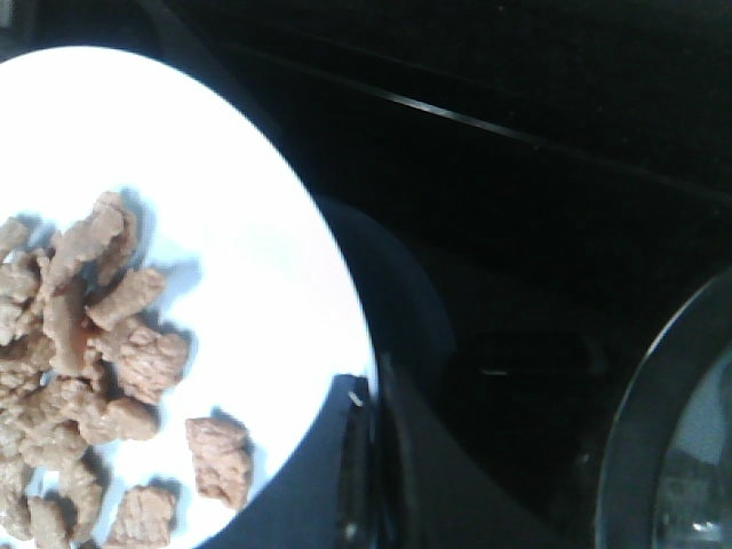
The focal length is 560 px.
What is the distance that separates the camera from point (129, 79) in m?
0.128

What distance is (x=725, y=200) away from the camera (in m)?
0.153

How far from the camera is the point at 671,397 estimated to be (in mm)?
138

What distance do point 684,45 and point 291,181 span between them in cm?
12.4

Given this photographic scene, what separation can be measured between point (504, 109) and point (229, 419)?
0.394 ft

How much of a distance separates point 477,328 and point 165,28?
0.162 metres

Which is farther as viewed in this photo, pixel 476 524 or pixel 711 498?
pixel 711 498

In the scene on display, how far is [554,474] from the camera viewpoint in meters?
0.153

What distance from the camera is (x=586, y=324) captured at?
15.8cm

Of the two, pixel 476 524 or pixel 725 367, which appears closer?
pixel 476 524

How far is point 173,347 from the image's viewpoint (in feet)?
0.462

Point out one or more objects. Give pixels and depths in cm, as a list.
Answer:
- plate (253, 219): 13.0 cm
- meat (97, 332): 14.6 cm

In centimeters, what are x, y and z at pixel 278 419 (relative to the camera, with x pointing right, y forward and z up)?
(-2.0, 13.3, -3.7)

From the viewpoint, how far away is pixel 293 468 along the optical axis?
0.260ft

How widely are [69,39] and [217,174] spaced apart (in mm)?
147

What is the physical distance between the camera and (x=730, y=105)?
0.514 feet

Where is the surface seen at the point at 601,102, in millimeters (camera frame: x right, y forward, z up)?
(70, 167, 47)

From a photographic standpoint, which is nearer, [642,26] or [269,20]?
[642,26]
